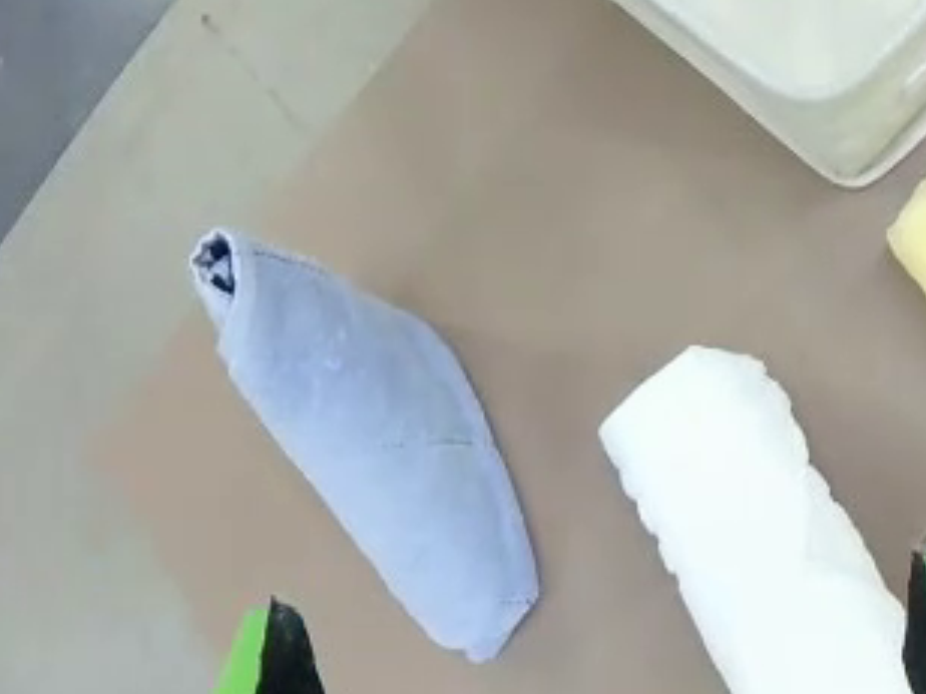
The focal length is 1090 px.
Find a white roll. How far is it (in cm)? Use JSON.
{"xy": [801, 623], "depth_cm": 43.9}
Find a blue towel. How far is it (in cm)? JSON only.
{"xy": [347, 377], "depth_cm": 48.1}
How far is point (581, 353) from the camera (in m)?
0.572
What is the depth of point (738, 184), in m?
0.544
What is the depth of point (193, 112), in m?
1.844
